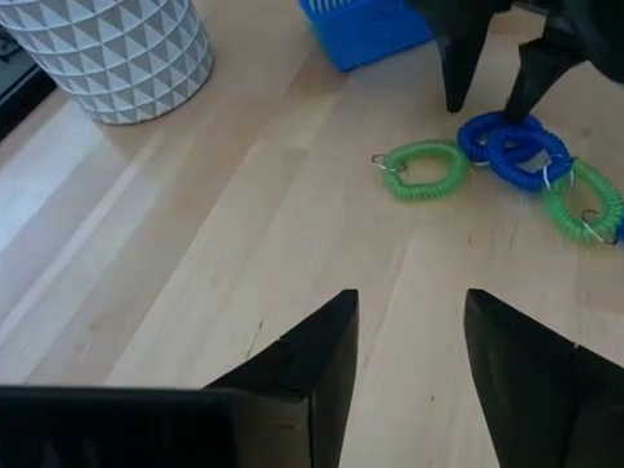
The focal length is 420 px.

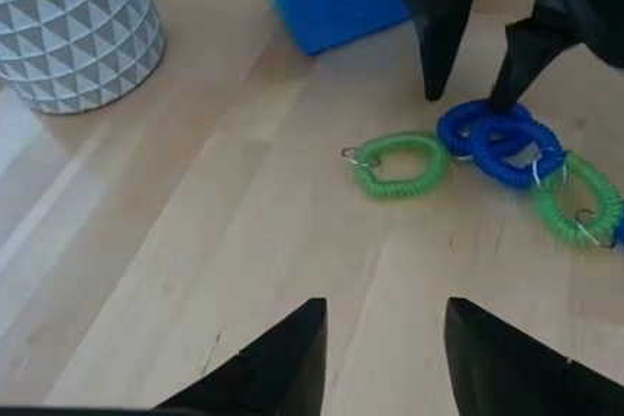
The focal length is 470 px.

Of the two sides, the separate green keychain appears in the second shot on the right.
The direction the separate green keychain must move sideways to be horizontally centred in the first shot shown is left.
